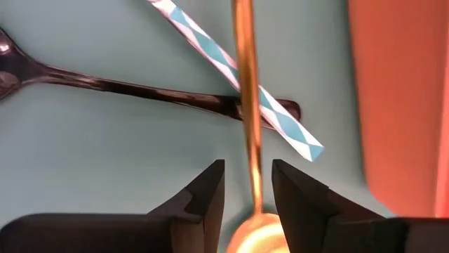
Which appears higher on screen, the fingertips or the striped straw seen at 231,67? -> the striped straw seen at 231,67
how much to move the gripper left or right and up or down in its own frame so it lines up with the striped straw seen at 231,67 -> left 0.8 centimeters, up 4.6 centimeters
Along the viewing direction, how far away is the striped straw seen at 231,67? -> approximately 10.4 centimeters
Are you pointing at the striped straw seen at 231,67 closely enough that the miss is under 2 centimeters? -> no
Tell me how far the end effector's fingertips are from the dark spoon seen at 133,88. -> approximately 6.3 centimeters
